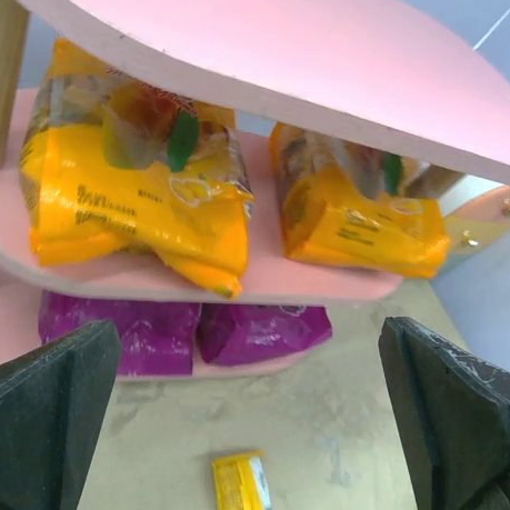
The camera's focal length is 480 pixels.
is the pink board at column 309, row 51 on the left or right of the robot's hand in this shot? Right
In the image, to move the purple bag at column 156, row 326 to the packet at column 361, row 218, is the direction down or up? Up
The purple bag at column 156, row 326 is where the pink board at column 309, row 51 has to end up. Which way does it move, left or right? Left
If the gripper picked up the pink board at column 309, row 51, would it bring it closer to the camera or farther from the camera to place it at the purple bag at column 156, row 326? Farther
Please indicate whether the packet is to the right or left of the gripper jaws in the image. Right
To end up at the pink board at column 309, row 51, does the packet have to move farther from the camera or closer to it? Closer
